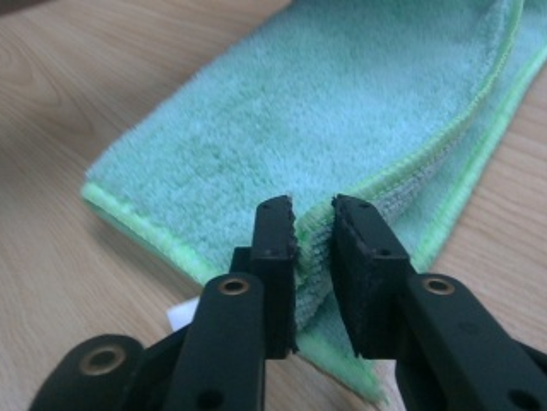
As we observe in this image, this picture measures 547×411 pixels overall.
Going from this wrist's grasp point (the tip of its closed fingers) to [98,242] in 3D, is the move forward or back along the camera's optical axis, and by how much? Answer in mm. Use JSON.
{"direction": "forward", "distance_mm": 34}

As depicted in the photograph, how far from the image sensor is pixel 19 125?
0.668 ft

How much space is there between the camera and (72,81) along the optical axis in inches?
8.86

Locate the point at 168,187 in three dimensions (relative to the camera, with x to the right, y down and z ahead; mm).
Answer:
(-37, -6, 131)

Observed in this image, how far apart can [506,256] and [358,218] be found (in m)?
0.069

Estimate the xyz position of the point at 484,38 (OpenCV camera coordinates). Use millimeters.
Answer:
(104, -82, 180)

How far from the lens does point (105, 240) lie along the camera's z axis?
0.146 metres

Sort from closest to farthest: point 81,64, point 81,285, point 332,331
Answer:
point 332,331 → point 81,285 → point 81,64

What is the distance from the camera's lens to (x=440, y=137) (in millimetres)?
125

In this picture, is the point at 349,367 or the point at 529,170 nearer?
the point at 349,367

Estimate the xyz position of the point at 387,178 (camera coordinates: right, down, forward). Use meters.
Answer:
(0.035, -0.008, 0.113)

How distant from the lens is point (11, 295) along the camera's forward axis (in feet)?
0.447

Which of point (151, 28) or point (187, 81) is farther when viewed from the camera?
point (151, 28)

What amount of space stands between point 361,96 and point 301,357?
0.393 feet

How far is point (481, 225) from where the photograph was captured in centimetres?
12.8

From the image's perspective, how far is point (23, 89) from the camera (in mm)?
227

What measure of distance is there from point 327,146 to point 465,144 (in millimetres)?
54

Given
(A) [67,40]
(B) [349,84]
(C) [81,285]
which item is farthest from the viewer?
(A) [67,40]

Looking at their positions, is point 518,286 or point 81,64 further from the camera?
point 81,64

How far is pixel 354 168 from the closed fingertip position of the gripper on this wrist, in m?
0.036

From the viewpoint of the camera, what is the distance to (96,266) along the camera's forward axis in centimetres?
13.9

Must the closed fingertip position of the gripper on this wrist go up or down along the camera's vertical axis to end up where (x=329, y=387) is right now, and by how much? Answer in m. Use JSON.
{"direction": "down", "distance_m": 0.044}

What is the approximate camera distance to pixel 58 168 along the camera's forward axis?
17.7 centimetres

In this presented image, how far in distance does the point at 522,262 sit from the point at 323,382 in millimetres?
75

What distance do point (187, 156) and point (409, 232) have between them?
3.37 inches

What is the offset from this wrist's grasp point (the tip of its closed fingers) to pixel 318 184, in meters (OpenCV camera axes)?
(0.005, -0.014, 0.019)

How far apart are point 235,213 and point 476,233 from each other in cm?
8.3
